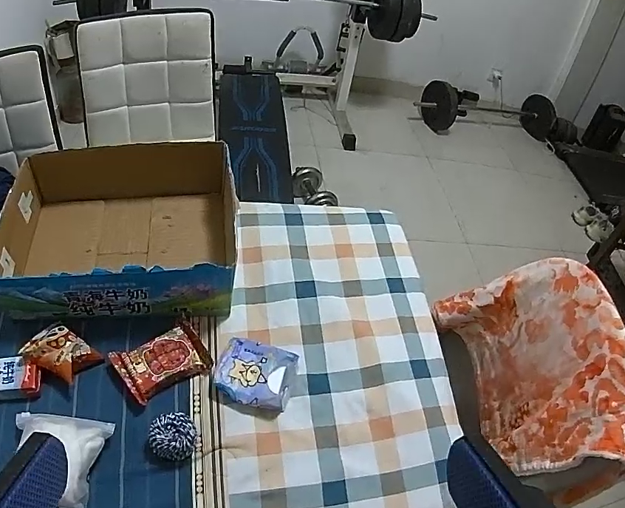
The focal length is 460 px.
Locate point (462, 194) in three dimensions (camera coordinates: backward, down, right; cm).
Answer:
(-210.8, -29.7, 72.2)

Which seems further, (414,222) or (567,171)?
(567,171)

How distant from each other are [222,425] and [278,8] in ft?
6.906

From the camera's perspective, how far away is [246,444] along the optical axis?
1.647 ft

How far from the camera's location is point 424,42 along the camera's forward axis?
92.47 inches

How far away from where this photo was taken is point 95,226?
67.2 centimetres

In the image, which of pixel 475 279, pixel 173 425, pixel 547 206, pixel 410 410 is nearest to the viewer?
pixel 173 425

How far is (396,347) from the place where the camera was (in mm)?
621

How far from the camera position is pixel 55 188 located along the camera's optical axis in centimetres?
67.1

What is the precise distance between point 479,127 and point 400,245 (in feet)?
7.256

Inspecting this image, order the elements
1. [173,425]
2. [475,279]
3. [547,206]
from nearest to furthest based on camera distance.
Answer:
1. [173,425]
2. [475,279]
3. [547,206]

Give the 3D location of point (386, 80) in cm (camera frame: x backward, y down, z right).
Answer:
(-251.6, -101.3, 45.0)

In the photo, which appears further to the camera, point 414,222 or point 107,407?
point 414,222

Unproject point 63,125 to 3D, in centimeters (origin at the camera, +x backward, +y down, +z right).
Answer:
(-202.3, -69.6, -124.1)

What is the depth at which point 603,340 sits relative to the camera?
0.576 metres

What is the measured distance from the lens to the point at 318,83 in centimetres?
231.8

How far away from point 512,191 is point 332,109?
3.404 ft

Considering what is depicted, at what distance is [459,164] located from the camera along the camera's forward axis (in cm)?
228.0

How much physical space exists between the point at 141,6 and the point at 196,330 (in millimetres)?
1749

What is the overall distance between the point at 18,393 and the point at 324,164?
1738 millimetres

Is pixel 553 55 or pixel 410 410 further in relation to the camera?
pixel 553 55

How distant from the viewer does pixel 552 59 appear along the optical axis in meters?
2.464

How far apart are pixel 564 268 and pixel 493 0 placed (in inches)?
85.73
